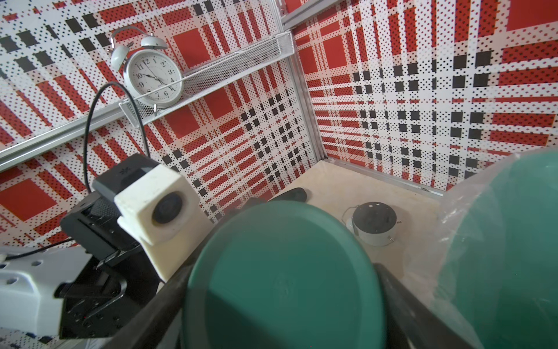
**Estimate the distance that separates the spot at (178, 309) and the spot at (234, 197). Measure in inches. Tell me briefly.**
The distance of the spot at (178, 309) from the spot at (234, 197) is about 25.0 inches.

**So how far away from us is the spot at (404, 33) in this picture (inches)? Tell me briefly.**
Measured from the camera, the spot at (404, 33) is 15.6 inches away.

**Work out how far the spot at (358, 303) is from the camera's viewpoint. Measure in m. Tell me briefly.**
The z-distance from the camera to the spot at (358, 303) is 0.071 meters.

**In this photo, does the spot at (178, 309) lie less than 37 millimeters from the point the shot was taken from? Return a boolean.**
false

